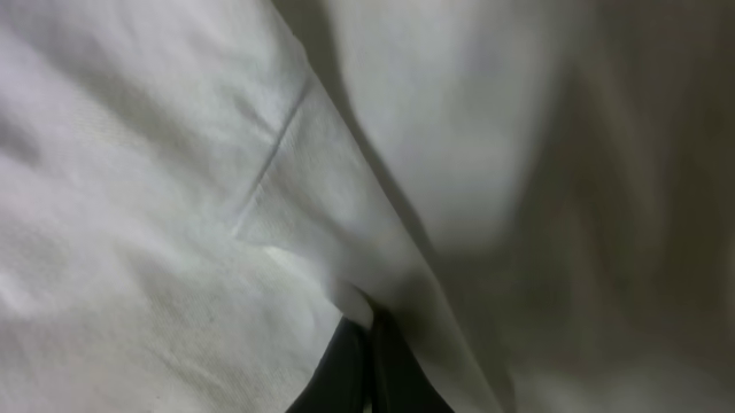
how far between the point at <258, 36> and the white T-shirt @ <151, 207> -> 4.7cm
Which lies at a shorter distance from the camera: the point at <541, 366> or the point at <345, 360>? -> the point at <345, 360>
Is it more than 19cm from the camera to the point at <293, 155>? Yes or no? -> no
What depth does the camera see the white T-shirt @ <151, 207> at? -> 8.7cm
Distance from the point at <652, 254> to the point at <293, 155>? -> 9.5cm
